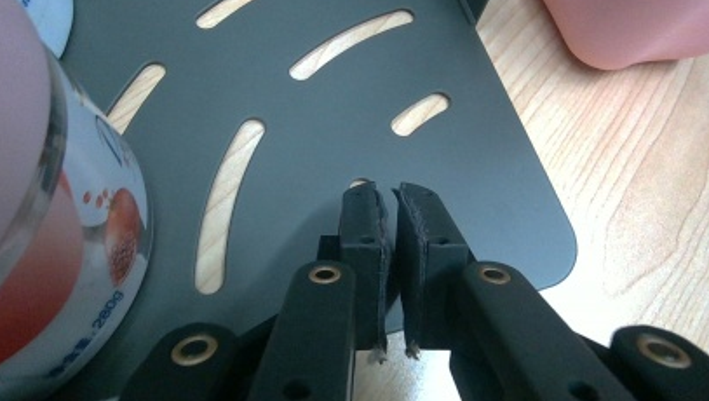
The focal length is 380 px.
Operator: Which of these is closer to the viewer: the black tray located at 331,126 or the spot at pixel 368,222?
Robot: I'd say the spot at pixel 368,222.
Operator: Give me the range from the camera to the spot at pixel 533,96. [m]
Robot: It's 0.142 meters away.
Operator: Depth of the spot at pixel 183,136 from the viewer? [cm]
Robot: Maybe 11.9 centimeters.
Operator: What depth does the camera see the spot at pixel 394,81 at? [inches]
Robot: The camera is 5.4 inches from the spot at pixel 394,81.
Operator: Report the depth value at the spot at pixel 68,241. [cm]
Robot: Looks like 6.7 centimeters.
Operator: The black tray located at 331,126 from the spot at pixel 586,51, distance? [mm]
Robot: Somewhere around 102 millimeters.
